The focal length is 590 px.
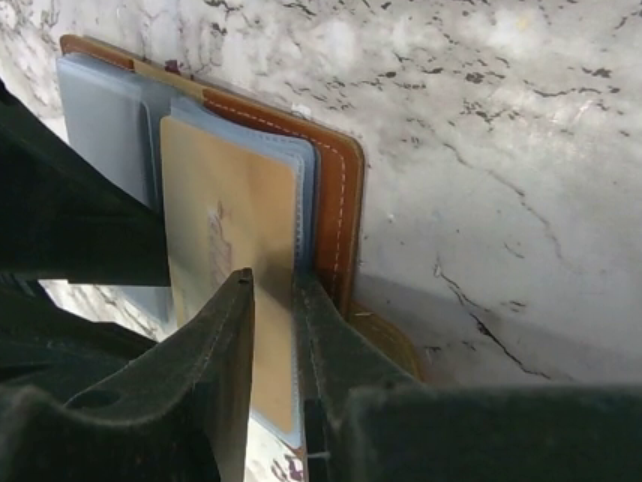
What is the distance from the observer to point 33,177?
0.16 m

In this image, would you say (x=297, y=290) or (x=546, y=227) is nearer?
(x=546, y=227)

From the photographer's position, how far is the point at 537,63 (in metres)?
0.09

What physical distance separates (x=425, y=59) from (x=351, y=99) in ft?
0.07

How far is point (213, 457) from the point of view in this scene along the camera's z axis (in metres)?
0.08

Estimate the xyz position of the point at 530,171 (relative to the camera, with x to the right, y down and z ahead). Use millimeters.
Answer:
(35, -12, 101)

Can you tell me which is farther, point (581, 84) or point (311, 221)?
point (311, 221)

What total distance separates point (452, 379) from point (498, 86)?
0.06 metres

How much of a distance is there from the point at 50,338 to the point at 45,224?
0.178ft

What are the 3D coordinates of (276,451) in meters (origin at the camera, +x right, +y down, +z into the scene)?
(-0.015, 0.072, 0.205)

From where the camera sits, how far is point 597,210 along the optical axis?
0.09 m

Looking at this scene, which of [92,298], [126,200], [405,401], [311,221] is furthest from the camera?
[92,298]

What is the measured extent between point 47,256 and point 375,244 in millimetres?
110

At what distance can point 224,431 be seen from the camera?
0.09 metres

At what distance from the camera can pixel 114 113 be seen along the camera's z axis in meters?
0.19

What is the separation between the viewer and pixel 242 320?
0.12 metres

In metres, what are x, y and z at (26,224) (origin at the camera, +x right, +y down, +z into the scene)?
(-0.090, -0.005, 0.174)

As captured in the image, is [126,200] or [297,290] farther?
[126,200]

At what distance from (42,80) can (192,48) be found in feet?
0.49

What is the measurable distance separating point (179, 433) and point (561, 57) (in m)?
0.08

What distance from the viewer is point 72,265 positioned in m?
0.19

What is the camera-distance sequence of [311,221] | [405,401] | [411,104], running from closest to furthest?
[405,401]
[411,104]
[311,221]

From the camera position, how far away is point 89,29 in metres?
0.22
